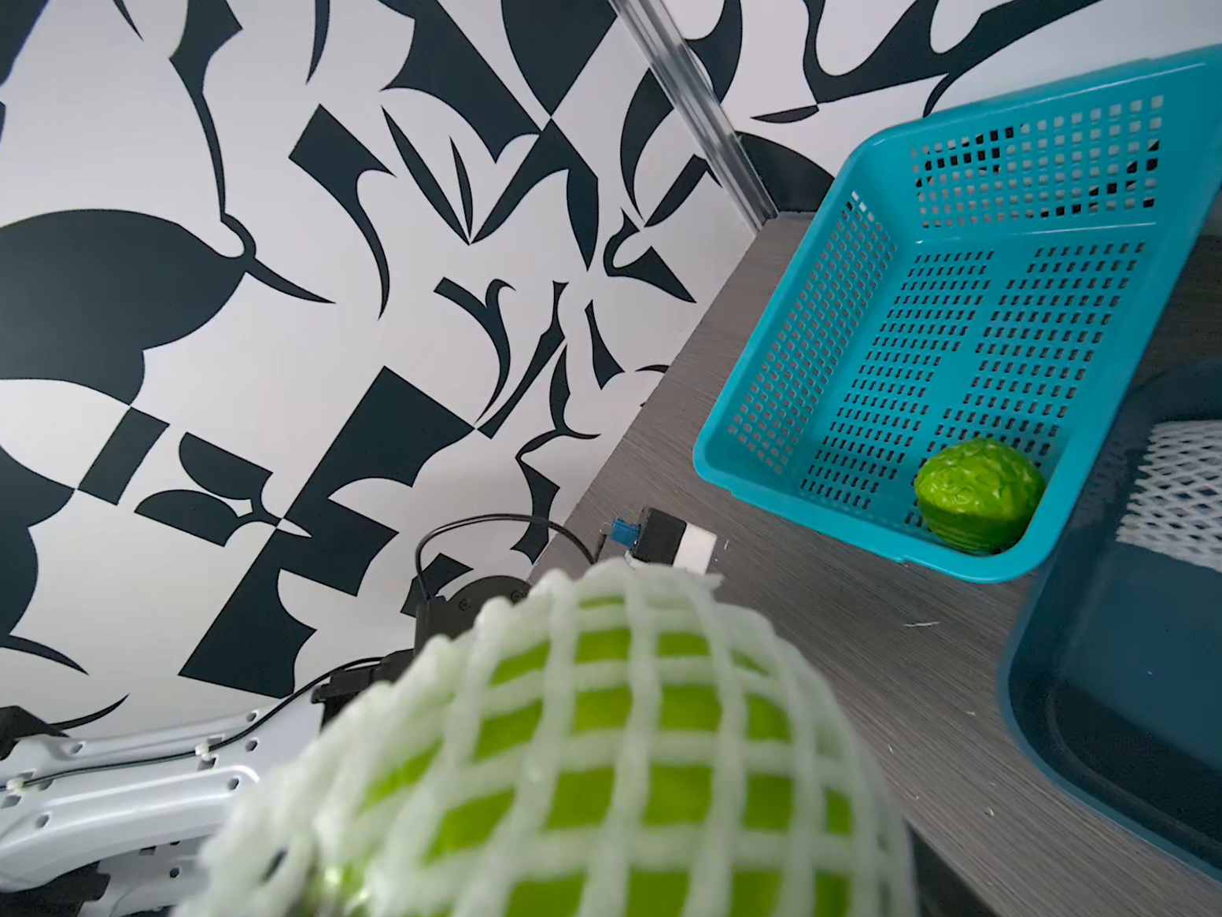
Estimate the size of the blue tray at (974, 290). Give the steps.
Physical size ≈ 34.7 cm
Edge pixels: (853, 543), (1066, 81)
Apparent size = √((1066 − 853)² + (543 − 81)²) = 509 px
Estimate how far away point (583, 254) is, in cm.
66.8
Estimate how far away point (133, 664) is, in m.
0.592
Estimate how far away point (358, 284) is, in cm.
56.3
